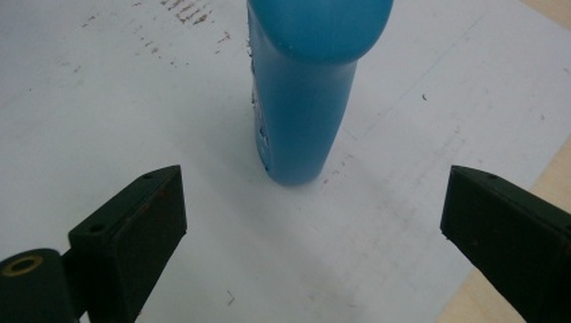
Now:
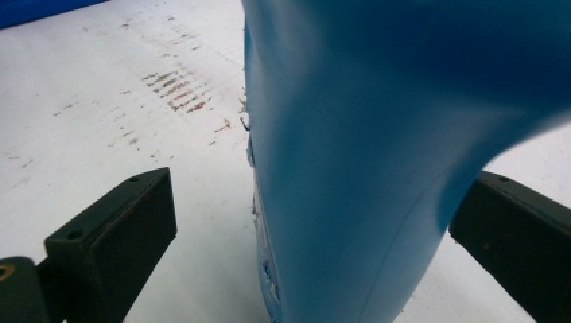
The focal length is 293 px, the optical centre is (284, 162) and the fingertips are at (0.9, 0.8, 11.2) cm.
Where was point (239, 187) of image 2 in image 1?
[240, 87]
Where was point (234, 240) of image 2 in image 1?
[238, 122]
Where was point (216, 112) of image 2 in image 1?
[217, 24]
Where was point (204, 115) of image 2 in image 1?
[207, 27]
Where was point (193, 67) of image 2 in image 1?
out of view
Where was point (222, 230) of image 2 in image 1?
[230, 116]
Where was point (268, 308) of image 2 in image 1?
[262, 158]
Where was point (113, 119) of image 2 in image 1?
[133, 30]
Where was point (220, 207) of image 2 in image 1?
[227, 101]
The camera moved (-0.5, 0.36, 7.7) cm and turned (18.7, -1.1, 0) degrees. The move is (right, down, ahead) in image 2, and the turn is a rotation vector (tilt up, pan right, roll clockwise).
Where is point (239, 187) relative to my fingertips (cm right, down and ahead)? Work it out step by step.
Same point in image 1: (240, 87)
Lens distortion: small
Without the rotation = (240, 87) rotated by (-18.7, 1.1, 0) degrees = (247, 184)
Disparity in x = 247 - 239 = 8 px, too small to triangulate
Estimated depth ~ 18.3 cm
Right of the camera = (x - centre x) * depth / focal length = (239 - 284) * 18.3 / 293 = -2.8 cm
Down from the camera = (y - centre y) * depth / focal length = (187 - 162) * 18.3 / 293 = 1.6 cm
Offset = (right, down, depth) - fingertips = (-2.8, 1.6, 18.3) - (0.9, 0.8, 11.2) = (-3.7, 0.8, 7.1) cm
Between the fingers? no
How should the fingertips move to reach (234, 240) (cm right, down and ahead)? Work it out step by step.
Same point in image 1: (238, 122)
Lens distortion: small
Without the rotation = (238, 122) rotated by (-18.7, 1.1, 0) degrees = (243, 219)
Disparity in y = 219 - 240 = -21 px
Pixels from centre = 219 - 162 = 57 px
Depth = (focal length * move down - pixels from centre * move ahead) / disparity = (293 * 0.36 - 57 * 7.7) / (-21) = (105.48 - 438.9) / (-21) = -333.42 / (-21) = 15.9 cm
Right of the camera = (x - centre x) * depth / focal length = (234 - 284) * 15.9 / 293 = -2.7 cm
Down from the camera = (y - centre y) * depth / focal length = (240 - 162) * 15.9 / 293 = 4.2 cm
Offset = (right, down, depth) - fingertips = (-2.7, 4.2, 15.9) - (0.9, 0.8, 11.2) = (-3.6, 3.4, 4.7) cm
Between the fingers? no
